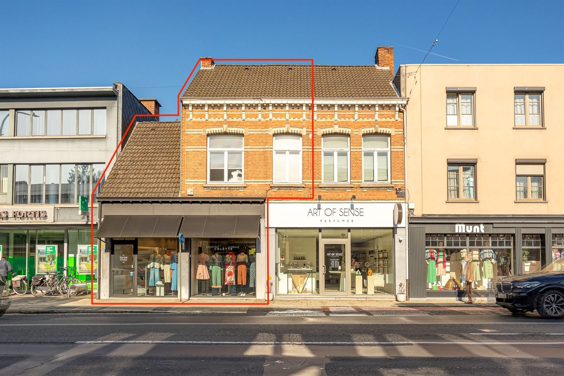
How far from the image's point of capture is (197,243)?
21188mm

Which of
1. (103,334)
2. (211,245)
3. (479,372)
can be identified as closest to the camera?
(479,372)

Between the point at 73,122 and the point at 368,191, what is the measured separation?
13236mm

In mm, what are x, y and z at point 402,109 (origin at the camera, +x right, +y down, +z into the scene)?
(4755, -3104, 21328)

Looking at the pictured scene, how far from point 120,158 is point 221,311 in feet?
28.9

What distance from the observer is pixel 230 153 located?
21438 mm

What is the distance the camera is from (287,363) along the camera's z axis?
28.9 feet

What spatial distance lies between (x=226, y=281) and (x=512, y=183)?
11.9 meters

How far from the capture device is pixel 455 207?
69.8ft

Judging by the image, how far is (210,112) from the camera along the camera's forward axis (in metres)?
21.3

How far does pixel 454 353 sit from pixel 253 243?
12193mm

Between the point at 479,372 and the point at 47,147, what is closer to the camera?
the point at 479,372

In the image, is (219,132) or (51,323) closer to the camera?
(51,323)

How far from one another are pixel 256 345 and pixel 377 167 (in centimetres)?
1237

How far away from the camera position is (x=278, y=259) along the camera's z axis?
21.2 metres

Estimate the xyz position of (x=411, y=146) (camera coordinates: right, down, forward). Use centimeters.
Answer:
(513, -166, 2139)

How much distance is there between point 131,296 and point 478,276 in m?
13.7

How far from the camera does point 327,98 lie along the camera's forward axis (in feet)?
69.2

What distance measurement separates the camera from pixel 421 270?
68.7 ft

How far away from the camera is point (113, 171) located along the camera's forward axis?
72.2 feet

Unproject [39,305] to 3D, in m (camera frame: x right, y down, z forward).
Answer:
(-8.52, 4.13, 18.95)

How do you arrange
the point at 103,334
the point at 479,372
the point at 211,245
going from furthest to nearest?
the point at 211,245, the point at 103,334, the point at 479,372
